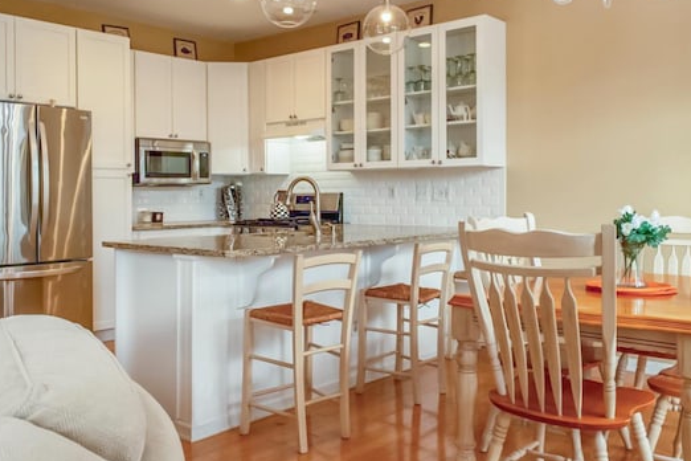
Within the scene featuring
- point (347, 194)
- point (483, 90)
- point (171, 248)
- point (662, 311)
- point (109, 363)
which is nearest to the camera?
point (109, 363)

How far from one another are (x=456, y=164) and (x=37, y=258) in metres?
2.94

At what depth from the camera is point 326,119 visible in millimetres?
5419

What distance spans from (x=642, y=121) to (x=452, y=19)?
165 cm

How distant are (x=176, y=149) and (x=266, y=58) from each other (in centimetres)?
126

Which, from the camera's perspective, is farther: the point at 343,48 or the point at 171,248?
the point at 343,48

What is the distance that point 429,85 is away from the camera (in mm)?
4786

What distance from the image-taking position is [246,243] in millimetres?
3263

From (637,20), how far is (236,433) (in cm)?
344

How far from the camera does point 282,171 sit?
20.1 feet

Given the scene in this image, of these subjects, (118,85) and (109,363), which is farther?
(118,85)

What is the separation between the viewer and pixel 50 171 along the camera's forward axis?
14.0 feet

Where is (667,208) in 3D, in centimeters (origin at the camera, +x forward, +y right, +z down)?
(398, 199, -14)

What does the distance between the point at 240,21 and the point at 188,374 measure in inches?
148

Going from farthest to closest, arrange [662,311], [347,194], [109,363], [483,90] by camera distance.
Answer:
[347,194], [483,90], [662,311], [109,363]

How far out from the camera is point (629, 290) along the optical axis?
2429mm

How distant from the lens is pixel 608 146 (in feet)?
13.8

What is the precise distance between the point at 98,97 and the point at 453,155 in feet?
9.18

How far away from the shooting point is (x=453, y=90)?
15.3 ft

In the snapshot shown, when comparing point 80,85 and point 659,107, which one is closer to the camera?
point 659,107

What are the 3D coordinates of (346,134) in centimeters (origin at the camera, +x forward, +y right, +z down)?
(532, 1, -80)

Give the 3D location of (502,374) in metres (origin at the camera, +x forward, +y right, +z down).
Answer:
(2.25, 0.55, 0.50)

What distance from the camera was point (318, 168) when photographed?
5.95 m
